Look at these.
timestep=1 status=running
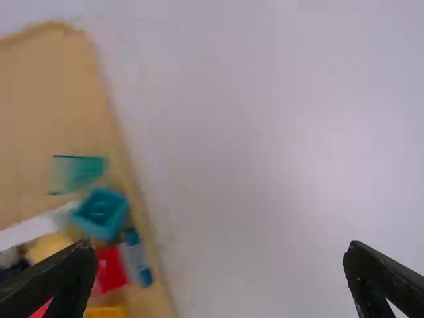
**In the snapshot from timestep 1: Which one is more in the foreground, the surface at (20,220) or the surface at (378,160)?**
surface at (378,160)

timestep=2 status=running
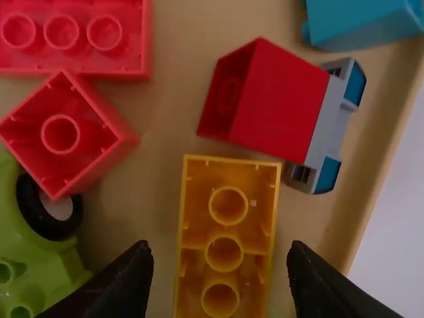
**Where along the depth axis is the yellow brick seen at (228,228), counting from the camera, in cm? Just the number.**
8.9

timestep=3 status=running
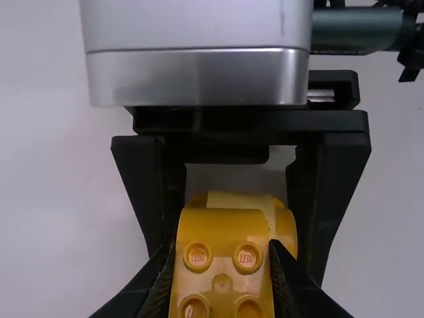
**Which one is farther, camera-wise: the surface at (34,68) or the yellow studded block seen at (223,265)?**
surface at (34,68)

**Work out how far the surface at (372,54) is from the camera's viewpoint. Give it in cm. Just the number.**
24.4

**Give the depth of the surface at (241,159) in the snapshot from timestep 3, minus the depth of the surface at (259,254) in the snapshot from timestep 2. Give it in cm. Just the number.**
6.9

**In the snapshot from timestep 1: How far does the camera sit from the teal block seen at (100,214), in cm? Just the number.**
20.8

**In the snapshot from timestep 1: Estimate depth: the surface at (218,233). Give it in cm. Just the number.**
22.4

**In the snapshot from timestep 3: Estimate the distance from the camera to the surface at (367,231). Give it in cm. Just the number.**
15.5

